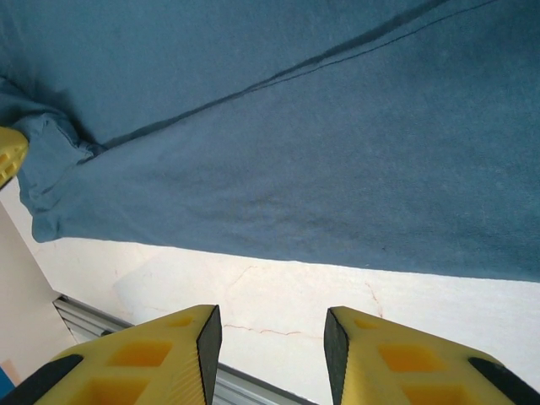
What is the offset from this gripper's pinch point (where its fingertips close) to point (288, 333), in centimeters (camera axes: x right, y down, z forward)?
(1.5, 7.5, 18.1)

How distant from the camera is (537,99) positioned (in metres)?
0.120

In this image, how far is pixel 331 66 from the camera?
0.513 ft

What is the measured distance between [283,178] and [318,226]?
0.036 m

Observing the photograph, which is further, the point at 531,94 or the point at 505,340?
the point at 505,340

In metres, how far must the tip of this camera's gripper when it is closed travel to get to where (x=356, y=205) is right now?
0.105

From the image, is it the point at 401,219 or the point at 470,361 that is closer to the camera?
the point at 470,361

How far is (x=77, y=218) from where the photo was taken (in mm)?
403

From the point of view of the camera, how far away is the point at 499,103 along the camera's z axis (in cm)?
12.7

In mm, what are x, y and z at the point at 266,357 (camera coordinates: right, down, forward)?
(-2, 146, 312)

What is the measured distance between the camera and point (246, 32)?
173mm

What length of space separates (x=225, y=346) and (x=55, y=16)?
334 mm

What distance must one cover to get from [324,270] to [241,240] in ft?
0.221

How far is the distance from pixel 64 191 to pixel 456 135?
40.1 cm

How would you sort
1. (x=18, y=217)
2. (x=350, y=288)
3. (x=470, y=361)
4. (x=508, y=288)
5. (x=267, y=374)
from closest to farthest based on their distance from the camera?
1. (x=470, y=361)
2. (x=508, y=288)
3. (x=350, y=288)
4. (x=267, y=374)
5. (x=18, y=217)

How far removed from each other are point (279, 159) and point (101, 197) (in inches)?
9.22

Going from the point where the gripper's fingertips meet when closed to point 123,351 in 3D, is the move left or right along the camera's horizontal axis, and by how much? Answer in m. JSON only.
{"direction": "left", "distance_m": 0.031}

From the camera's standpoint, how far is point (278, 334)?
28.4 cm

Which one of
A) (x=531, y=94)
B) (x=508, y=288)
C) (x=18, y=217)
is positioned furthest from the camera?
(x=18, y=217)

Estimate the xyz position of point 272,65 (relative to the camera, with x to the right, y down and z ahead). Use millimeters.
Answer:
(2, -72, 173)

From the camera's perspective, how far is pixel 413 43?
0.439ft

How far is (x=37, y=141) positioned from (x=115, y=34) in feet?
0.599

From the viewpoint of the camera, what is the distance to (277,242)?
22.9cm

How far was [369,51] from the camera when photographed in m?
0.145

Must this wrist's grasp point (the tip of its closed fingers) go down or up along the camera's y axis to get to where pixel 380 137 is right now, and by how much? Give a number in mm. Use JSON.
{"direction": "up", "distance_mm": 65}

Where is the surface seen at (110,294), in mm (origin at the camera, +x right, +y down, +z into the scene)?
(-230, 133, 479)
